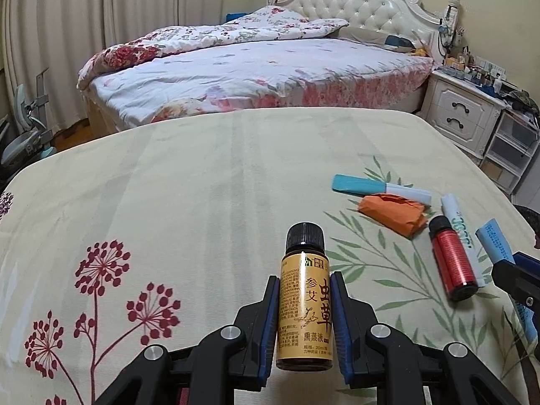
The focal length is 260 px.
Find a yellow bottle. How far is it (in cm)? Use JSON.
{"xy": [304, 307], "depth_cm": 9.7}
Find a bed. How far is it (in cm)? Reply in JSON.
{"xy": [255, 72], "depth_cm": 55.2}
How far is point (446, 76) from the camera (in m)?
1.252
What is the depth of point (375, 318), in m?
0.085
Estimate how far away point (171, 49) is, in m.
0.830
